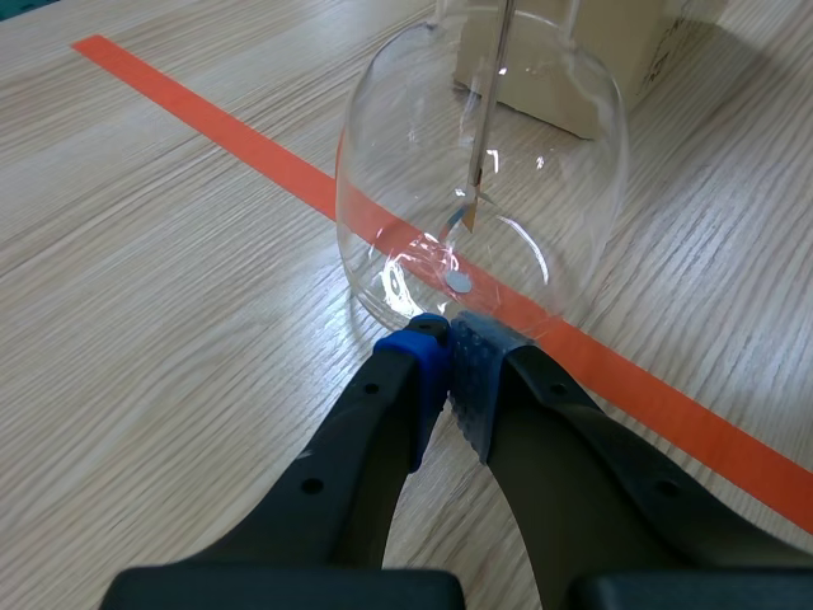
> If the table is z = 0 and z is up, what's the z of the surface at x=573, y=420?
7.1 cm.
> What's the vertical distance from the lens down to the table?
16.1 cm.
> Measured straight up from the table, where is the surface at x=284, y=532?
8.5 cm.
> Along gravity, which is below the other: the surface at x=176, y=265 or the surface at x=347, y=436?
The surface at x=176, y=265.
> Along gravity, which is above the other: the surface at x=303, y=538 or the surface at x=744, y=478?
The surface at x=303, y=538.
